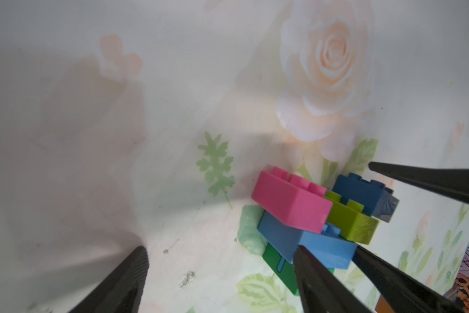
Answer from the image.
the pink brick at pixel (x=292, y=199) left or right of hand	Right
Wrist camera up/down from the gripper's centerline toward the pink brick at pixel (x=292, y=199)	Up
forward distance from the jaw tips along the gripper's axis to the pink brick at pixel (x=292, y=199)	15 mm
